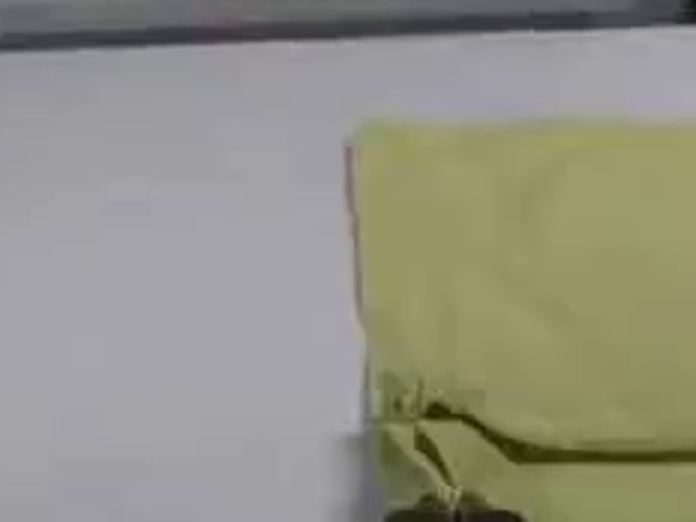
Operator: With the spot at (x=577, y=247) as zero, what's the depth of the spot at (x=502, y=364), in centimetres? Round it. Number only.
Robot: -6
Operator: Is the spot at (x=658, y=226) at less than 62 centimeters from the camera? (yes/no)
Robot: yes
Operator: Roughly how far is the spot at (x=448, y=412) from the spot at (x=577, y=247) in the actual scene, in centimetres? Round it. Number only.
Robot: 11
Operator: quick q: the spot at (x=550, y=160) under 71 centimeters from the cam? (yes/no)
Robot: yes
